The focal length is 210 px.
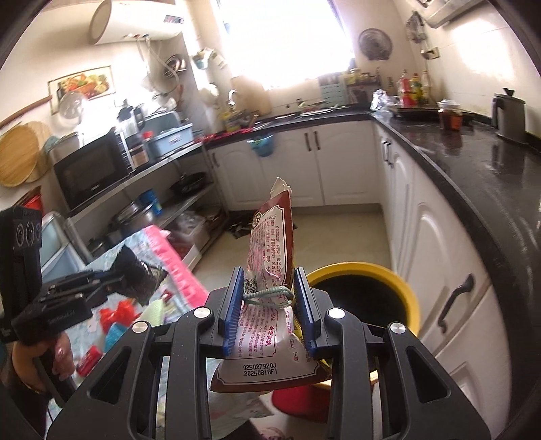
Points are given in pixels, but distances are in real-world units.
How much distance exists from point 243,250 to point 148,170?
85.1 centimetres

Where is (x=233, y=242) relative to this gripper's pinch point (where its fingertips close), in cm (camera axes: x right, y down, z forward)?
(-27.6, 12.2, 145.8)

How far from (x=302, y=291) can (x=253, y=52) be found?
2197 mm

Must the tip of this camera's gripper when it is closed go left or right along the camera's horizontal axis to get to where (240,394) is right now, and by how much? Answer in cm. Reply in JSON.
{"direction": "left", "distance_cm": 4.2}

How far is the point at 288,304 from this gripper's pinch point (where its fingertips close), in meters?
0.03

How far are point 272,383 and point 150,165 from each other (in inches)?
53.01

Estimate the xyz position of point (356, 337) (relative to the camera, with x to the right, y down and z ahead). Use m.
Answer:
(0.033, 0.043, 0.063)

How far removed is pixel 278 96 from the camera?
65.21 inches

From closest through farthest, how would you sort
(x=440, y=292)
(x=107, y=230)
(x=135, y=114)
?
(x=440, y=292) → (x=135, y=114) → (x=107, y=230)

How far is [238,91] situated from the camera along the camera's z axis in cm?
167.4

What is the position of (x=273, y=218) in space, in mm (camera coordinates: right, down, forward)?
(3, -2, 123)

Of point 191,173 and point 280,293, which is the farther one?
point 191,173

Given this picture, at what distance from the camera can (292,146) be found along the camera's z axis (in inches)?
52.59

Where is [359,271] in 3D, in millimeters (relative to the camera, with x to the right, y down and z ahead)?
(197, 106, 409)

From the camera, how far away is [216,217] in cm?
166.1

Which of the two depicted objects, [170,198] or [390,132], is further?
[170,198]

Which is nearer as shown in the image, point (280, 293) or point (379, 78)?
point (280, 293)

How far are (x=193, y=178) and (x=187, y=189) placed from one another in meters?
0.15

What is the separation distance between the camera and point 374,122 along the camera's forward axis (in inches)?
40.11

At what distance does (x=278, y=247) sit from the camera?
11.3 centimetres

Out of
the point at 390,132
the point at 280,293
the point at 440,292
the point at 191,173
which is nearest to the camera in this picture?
the point at 280,293

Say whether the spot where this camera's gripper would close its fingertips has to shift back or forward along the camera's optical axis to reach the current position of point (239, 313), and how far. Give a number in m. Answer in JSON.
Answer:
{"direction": "back", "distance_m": 0.036}

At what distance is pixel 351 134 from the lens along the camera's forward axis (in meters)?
1.15

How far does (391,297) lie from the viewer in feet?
1.16

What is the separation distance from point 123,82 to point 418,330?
2.13 m

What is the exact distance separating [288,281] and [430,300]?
39.3cm

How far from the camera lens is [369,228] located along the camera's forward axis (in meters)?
1.28
